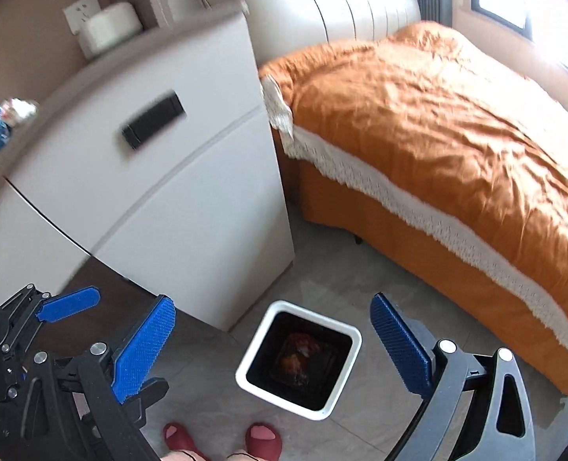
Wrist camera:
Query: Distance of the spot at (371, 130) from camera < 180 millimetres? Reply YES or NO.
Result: NO
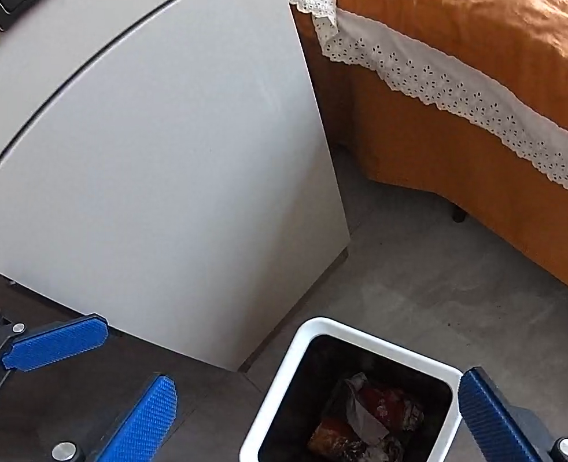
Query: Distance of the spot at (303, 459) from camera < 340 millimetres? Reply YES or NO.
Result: NO
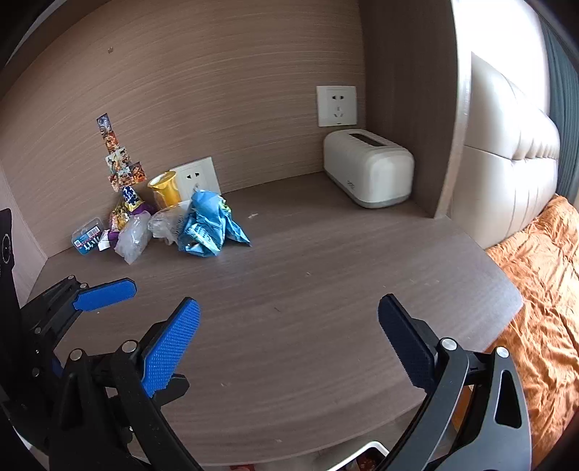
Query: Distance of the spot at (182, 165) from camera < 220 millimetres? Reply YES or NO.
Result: NO
